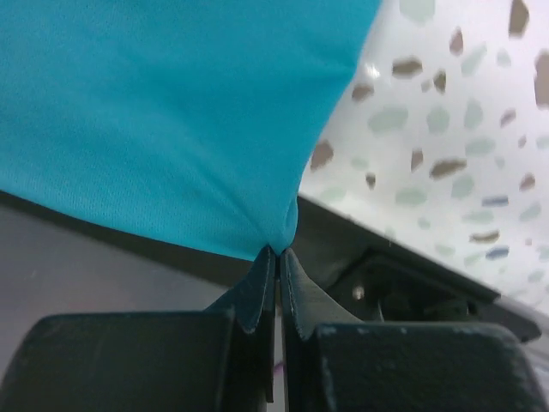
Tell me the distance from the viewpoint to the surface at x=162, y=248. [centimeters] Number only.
24.5
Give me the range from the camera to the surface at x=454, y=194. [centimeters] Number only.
20.8
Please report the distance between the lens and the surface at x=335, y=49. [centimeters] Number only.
14.9
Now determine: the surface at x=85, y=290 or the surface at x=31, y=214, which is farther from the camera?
surface at x=85, y=290
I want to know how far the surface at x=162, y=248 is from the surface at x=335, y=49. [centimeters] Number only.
17.7
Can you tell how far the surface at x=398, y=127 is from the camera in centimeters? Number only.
17.8
